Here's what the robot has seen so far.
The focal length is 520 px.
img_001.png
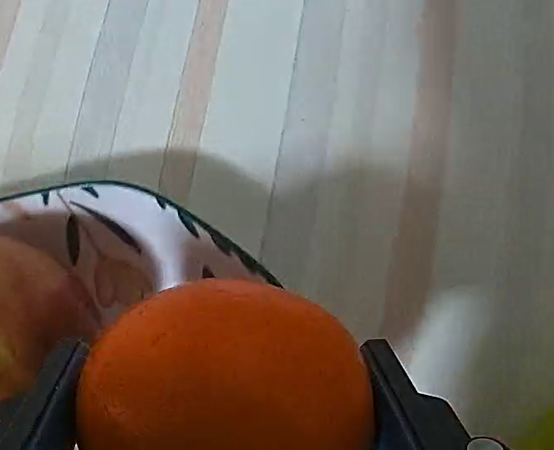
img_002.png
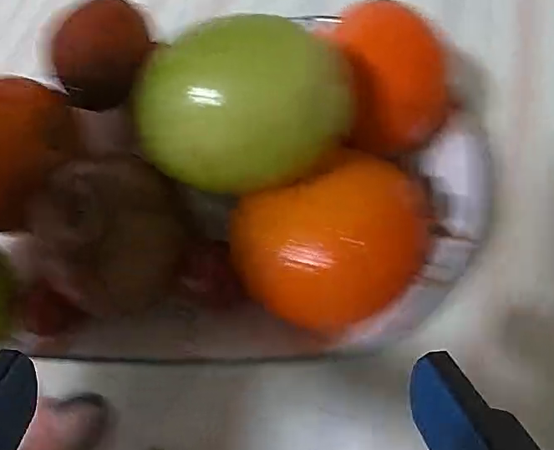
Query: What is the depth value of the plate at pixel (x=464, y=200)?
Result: 17.7 cm
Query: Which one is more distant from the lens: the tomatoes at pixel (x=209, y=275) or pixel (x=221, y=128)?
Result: The tomatoes at pixel (x=209, y=275)
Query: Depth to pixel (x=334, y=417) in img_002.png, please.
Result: 17.9 cm
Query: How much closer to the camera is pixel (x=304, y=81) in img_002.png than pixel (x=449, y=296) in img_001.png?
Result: 3.8 cm
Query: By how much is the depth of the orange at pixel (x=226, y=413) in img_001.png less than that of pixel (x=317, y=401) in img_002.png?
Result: 10.0 cm
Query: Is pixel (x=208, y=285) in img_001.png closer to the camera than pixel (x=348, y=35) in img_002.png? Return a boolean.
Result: True
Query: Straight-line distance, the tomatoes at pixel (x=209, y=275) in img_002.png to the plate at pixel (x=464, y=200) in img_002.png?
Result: 9.4 cm
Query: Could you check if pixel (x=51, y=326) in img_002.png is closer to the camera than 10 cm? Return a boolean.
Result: False
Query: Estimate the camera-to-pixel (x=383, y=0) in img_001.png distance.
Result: 17.6 cm
